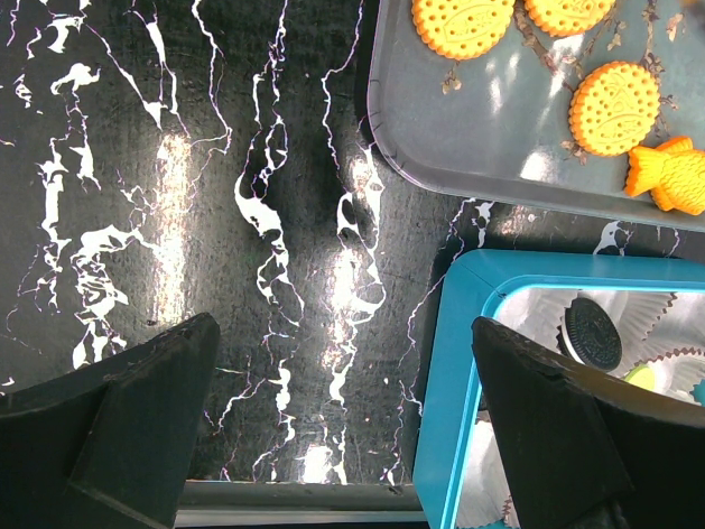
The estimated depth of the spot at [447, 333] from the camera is 0.25 m.
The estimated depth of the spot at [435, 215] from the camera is 0.25 m.
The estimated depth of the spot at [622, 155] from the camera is 0.25 m.
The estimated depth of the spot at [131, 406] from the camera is 0.09 m.
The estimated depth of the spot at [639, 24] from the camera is 0.23 m.
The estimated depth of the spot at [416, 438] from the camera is 0.29 m.
